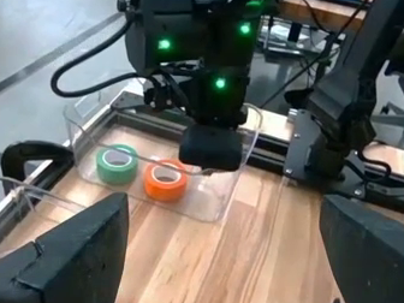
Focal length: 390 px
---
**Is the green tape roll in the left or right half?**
Left.

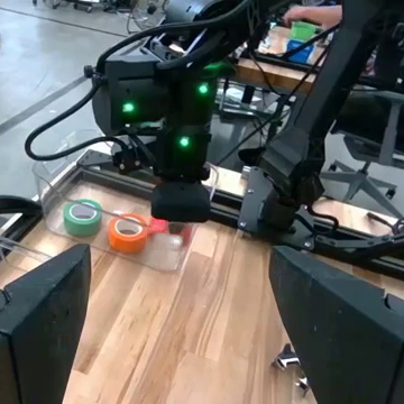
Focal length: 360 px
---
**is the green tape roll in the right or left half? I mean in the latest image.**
Left.

